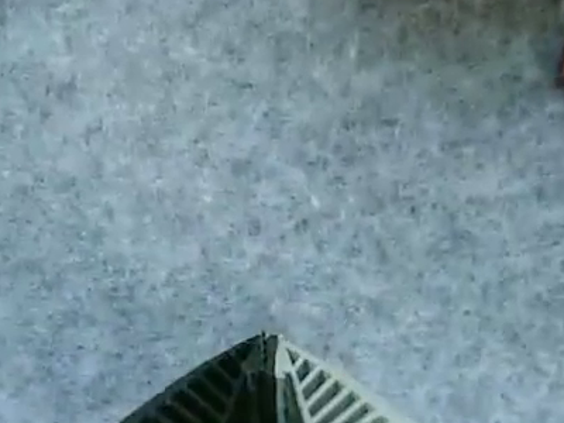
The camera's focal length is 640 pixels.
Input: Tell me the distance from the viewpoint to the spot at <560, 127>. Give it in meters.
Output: 0.129 meters
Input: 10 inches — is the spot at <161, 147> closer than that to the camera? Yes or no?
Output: Yes
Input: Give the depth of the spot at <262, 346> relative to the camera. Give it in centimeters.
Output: 12.5 centimeters
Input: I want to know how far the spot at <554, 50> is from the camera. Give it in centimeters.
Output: 13.0 centimeters
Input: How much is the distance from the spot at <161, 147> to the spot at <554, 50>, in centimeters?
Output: 8.4 centimeters
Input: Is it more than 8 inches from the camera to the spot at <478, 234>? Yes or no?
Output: No
